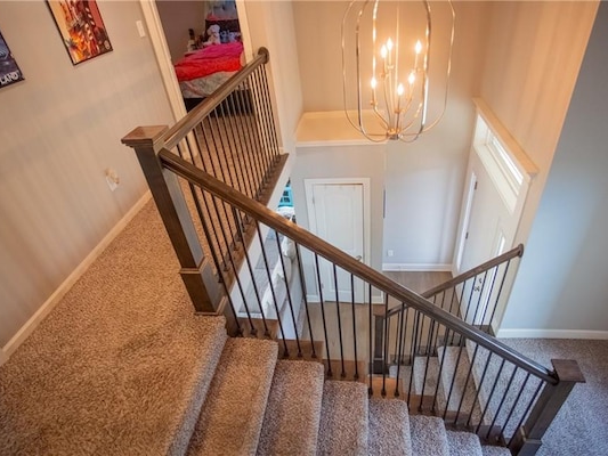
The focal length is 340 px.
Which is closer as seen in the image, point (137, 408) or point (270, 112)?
point (137, 408)

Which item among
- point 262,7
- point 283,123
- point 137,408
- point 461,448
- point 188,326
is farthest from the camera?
point 283,123

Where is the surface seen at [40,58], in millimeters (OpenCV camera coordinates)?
(-1450, -934, 1941)

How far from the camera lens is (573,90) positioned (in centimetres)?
215

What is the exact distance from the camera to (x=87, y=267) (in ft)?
7.35

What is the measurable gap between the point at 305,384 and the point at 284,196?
356 centimetres

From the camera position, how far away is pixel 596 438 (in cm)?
263

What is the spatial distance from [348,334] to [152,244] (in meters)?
3.19

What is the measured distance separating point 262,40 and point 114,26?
1.06 meters

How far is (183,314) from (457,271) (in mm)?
4576

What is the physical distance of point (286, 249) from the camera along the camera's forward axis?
197 inches

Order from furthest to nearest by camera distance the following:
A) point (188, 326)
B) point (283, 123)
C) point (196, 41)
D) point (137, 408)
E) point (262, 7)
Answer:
point (196, 41) > point (283, 123) > point (262, 7) > point (188, 326) > point (137, 408)

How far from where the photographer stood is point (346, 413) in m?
1.80

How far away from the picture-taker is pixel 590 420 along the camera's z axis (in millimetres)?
2731

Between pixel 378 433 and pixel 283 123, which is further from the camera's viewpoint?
pixel 283 123

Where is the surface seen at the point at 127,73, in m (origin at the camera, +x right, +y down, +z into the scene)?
(-1.32, -1.16, 2.61)

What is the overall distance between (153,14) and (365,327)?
432 cm

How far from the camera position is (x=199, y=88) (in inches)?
156

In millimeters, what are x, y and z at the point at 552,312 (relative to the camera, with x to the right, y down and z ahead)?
(2439, 833, 3265)

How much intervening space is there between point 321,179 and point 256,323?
2.50 metres

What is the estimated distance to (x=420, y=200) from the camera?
4891 millimetres

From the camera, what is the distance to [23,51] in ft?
6.05
